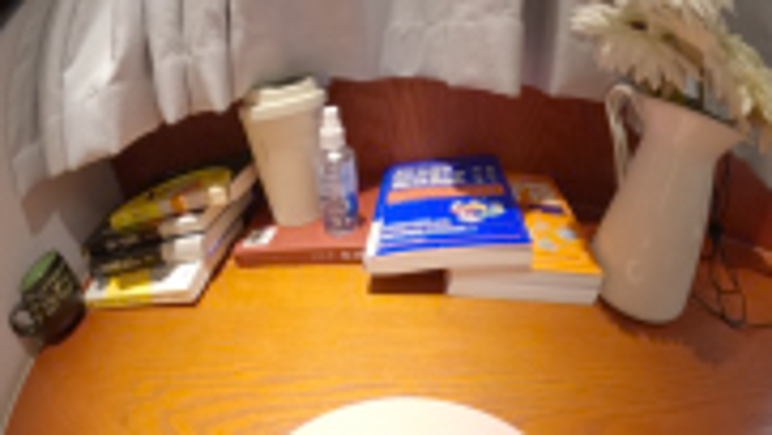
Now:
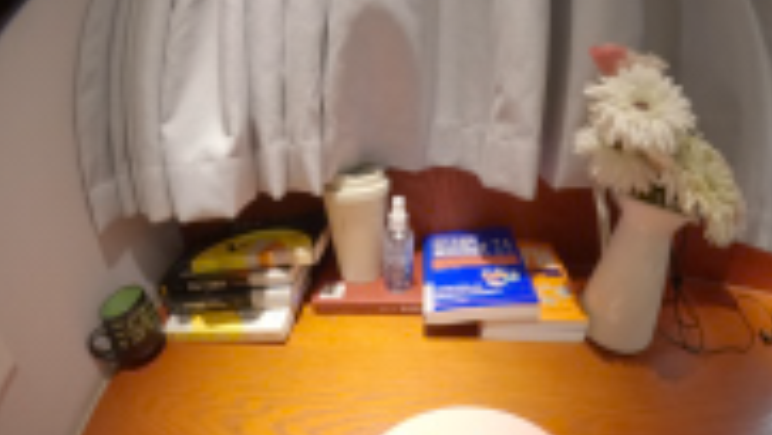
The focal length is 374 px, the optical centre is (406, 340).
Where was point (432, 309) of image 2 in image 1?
[375, 251]
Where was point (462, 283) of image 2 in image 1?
[422, 219]
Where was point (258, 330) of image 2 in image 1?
[165, 290]
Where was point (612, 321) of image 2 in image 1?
[633, 279]
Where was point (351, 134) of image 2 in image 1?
[269, 37]
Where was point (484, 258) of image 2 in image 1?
[457, 188]
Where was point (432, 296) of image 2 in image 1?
[379, 235]
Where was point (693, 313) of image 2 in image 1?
[732, 276]
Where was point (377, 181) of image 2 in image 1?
[305, 90]
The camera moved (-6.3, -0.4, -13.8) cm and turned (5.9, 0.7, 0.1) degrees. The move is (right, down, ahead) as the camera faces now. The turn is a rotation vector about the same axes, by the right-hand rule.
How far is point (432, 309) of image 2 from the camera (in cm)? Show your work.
Match in image 1: (375, 251)
Lens distortion: small
Corrected for the turn = (375, 251) rotated by (-5.9, -0.7, -0.1) degrees = (371, 291)
Disparity in x = 371 - 432 = -61 px
Pixels from centre = 371 - 406 = -35 px
Depth = (focal length * move right - pixels from centre * move ahead) / disparity = (374 * (-6.3) - (-35) * (-13.8)) / (-61) = (-2356.2 - 483) / (-61) = -2839.2 / (-61) = 46.5 cm
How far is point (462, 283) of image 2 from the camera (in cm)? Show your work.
Match in image 1: (422, 219)
Lens distortion: small
Corrected for the turn = (422, 219) rotated by (-5.9, -0.7, -0.1) degrees = (417, 260)
Disparity in x = 417 - 462 = -45 px
Pixels from centre = 417 - 406 = 11 px
Depth = (focal length * move right - pixels from centre * move ahead) / disparity = (374 * (-6.3) - 11 * (-13.8)) / (-45) = (-2356.2 - (-151.8)) / (-45) = -2204.4 / (-45) = 49.0 cm
